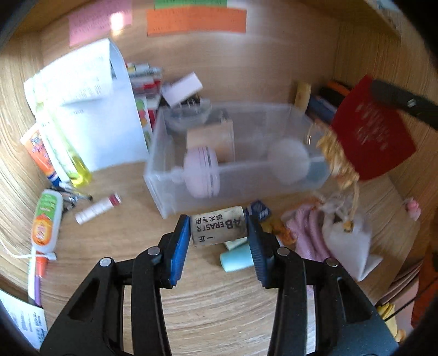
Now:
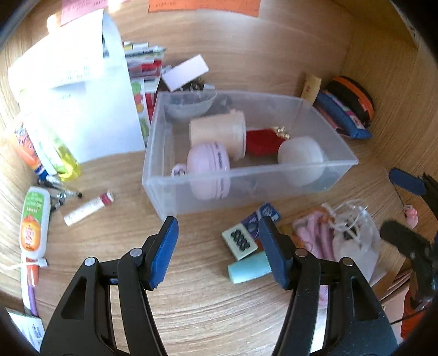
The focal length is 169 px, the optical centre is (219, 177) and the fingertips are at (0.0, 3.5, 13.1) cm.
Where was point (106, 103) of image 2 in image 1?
[114, 118]
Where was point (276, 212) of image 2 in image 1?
[266, 208]
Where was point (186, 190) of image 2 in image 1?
[183, 189]
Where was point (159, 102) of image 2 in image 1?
[160, 116]
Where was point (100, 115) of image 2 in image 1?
[109, 129]
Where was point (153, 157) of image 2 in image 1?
[157, 163]
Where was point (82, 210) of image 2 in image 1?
[92, 211]
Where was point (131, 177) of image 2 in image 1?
[136, 182]
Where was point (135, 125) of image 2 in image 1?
[140, 137]
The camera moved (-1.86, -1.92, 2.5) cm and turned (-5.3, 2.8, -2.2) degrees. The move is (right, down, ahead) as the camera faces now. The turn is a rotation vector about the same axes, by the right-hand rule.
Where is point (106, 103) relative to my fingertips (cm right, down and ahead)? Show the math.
Same point in image 1: (114, 118)
Lens distortion: too large to triangulate
Depth by eye ≈ 16.4 cm
Right of the camera ≈ -14.4 cm
Down from the camera ≈ -9.5 cm
Offset = (right, down, depth) - fingertips = (-14.4, -9.5, 16.4) - (0.0, 3.5, 13.1) = (-14.4, -13.0, 3.3) cm
If I closed now, would that point be between the fingertips? no
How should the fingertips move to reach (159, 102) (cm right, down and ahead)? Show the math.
Same point in image 1: (160, 116)
Lens distortion: too large to triangulate
Depth by eye ≈ 19.3 cm
Right of the camera ≈ -7.7 cm
Down from the camera ≈ -9.7 cm
Offset = (right, down, depth) - fingertips = (-7.7, -9.7, 19.3) - (0.0, 3.5, 13.1) = (-7.7, -13.2, 6.2) cm
If I closed now, would that point be between the fingertips? no
